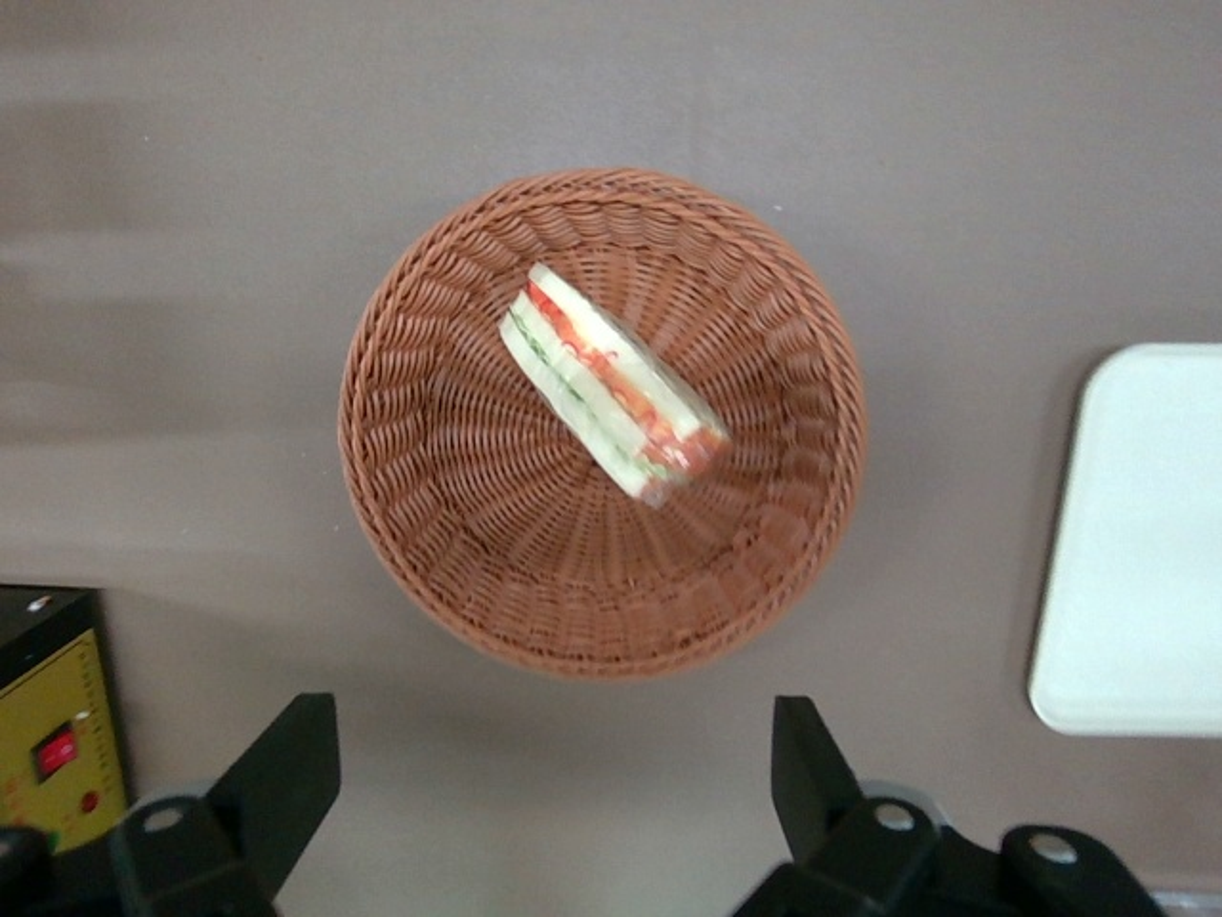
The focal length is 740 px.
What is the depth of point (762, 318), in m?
0.419
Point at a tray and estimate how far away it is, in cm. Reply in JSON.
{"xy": [1148, 553], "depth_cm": 47.8}
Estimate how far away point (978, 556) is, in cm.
48.4
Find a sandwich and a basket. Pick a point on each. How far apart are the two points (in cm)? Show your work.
Sandwich: at (608, 384), depth ≈ 35.5 cm
Basket: at (440, 553), depth ≈ 45.9 cm
Gap in the image plane ≈ 14.0 cm
Depth gap = 45.9 - 35.5 = 10.4 cm
Straight-line distance = √(gap in the image plane² + depth gap²) = √(14.0² + 10.4²) = 17.4 cm
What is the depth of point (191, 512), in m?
0.490
